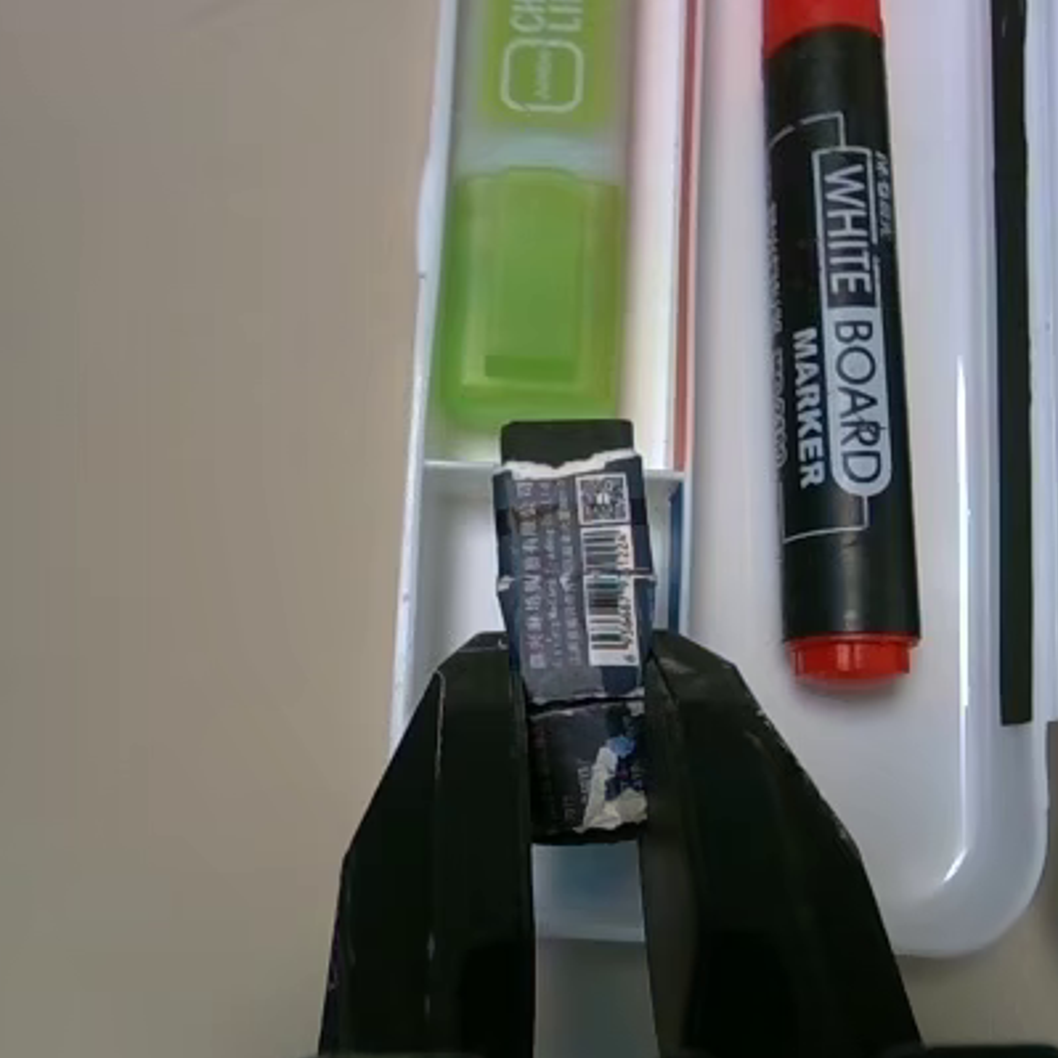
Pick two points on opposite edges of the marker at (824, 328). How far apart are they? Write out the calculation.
Physical span ≈ 1.7 cm
Edges: (774, 330), (901, 325)
Apparent span = √((901 - 774)² + (330 - 325)²) = 127 px
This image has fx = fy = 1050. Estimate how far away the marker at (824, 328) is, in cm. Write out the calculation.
Depth = focal length × physical span / apparent span = 1050 × 1.7 / 127 = 14.1 cm
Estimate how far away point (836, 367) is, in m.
0.14
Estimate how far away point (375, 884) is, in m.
0.08
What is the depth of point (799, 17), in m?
0.15
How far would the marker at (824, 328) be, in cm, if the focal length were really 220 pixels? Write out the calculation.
Depth = focal length × physical span / apparent span = 220 × 1.7 / 127 = 2.9 cm
